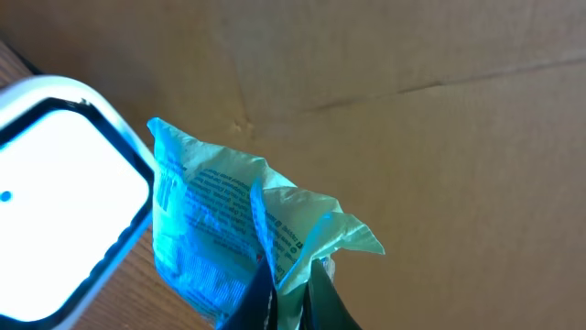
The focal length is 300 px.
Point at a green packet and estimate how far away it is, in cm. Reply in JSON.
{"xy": [234, 215], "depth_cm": 10.6}
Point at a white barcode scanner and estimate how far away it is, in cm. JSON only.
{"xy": [78, 160], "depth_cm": 12.6}
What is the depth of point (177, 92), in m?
0.215
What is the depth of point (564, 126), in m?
0.200
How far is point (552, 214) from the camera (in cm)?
25.7
